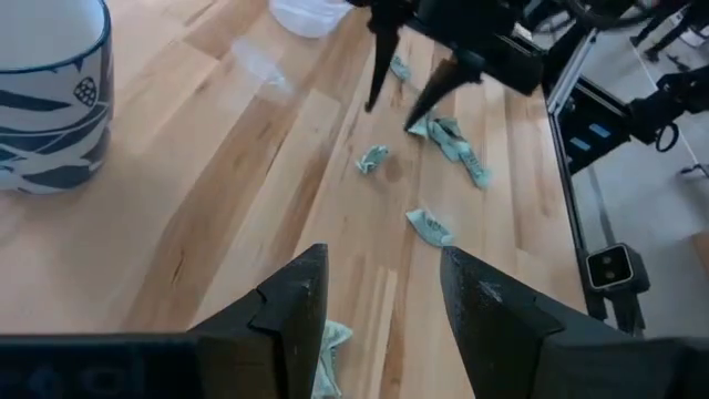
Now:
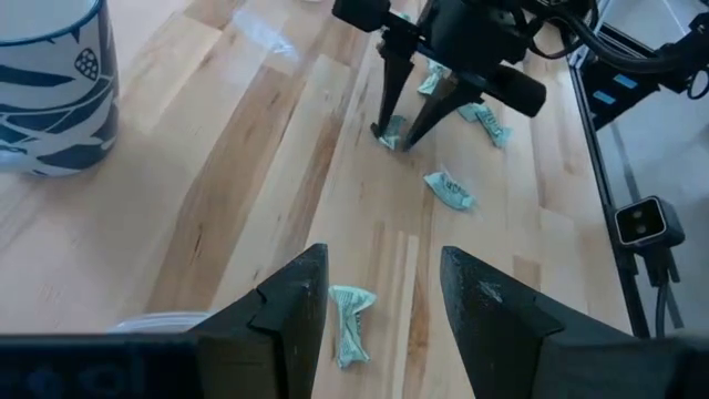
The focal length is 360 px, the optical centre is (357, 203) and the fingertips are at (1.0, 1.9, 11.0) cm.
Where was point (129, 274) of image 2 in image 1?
[103, 297]
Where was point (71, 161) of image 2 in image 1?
[57, 180]
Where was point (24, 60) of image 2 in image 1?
[25, 87]
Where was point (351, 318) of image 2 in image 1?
[326, 352]
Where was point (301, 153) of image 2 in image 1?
[288, 183]
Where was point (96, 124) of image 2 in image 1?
[87, 147]
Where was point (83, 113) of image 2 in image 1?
[76, 136]
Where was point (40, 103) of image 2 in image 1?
[34, 126]
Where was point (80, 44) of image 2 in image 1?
[81, 74]
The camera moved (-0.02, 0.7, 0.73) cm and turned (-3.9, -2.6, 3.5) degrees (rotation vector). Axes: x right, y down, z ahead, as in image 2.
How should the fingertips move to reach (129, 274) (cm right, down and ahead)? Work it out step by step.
In image 1: (103, 297)
Lens distortion: small
Without the rotation = (103, 297) rotated by (3.9, 2.6, -3.5) degrees = (136, 283)
Shift in y = 283 - 274 = 9 px, too small to triangulate
Depth by eye ≈ 20.8 cm
Right of the camera = (x - centre x) · depth / focal length = (129 - 357) · 20.8 / 360 = -13.2 cm
Down from the camera = (y - centre y) · depth / focal length = (274 - 203) · 20.8 / 360 = 4.1 cm
From the fingertips = (right, down, depth) - fingertips = (-13.2, 4.1, 20.8) - (1.0, 1.9, 11.0) = (-14.2, 2.2, 9.8) cm
Between the fingers? no
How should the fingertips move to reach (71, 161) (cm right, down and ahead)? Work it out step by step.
In image 1: (57, 180)
Lens distortion: small
Without the rotation = (57, 180) rotated by (3.9, 2.6, -3.5) degrees = (81, 174)
Shift in y = 174 - 161 = 13 px
Pixels from centre = 174 - 203 = -29 px
Depth = (focal length · move down - pixels from centre · move ahead) / shift = (360 · 0.7 - (-29) · 0.73) / 13 = (252 - (-21.17)) / 13 = 273.17 / 13 = 21.0 cm
Right of the camera ≈ -16.9 cm
Down from the camera ≈ -2.5 cm
From the fingertips = (right, down, depth) - fingertips = (-16.9, -2.5, 21.0) - (1.0, 1.9, 11.0) = (-17.9, -4.4, 10.0) cm
Between the fingers? no
